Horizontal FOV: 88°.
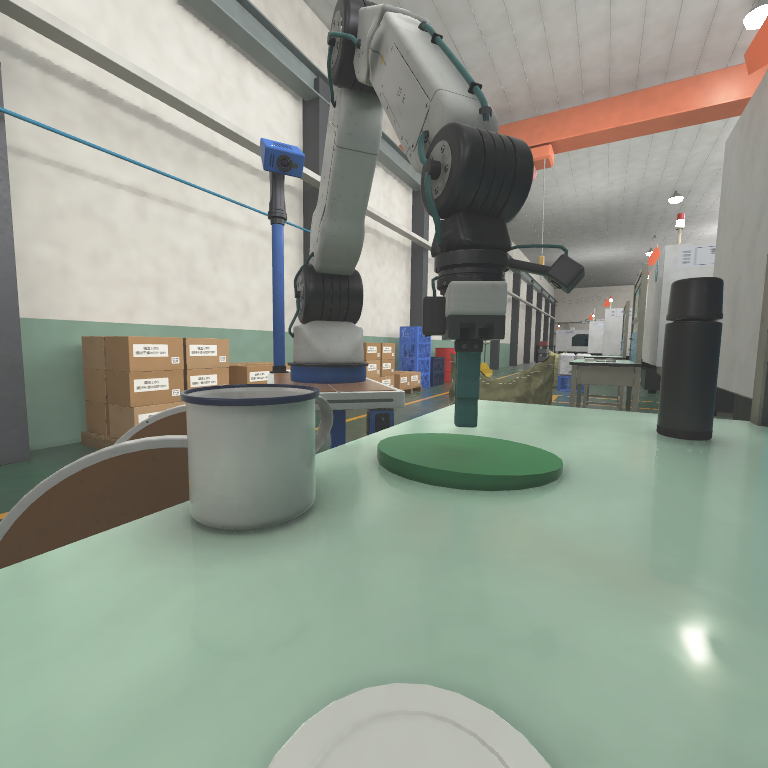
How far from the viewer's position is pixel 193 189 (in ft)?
14.477

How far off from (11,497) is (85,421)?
1.469 metres

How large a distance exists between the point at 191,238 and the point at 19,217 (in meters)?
1.519

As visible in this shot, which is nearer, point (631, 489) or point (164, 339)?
point (631, 489)

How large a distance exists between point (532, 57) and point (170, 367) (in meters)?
7.827

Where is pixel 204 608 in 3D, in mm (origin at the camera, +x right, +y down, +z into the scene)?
(-76, 95, 166)

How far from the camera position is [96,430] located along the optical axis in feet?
11.188

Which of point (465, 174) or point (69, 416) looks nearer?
point (465, 174)

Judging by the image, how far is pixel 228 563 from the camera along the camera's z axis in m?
0.200

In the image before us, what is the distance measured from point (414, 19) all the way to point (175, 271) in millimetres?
4519

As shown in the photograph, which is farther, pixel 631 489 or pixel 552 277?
pixel 552 277

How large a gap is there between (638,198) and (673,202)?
41.08 inches

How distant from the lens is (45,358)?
3332mm

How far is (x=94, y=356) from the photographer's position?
3.330 meters

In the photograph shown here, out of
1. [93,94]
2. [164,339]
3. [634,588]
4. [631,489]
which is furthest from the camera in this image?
[93,94]

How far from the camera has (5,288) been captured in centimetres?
285.0

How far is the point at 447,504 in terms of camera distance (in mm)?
279

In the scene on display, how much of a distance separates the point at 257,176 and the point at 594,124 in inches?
257.11

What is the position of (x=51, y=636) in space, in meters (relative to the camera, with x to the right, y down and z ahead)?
(-0.126, 0.096, 0.149)

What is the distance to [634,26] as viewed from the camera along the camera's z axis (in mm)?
6113

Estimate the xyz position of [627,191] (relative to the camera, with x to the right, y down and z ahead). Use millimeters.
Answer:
(7747, -6124, 12519)

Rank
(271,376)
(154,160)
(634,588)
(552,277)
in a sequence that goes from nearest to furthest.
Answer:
1. (634,588)
2. (552,277)
3. (271,376)
4. (154,160)

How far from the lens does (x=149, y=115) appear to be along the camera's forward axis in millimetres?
3955
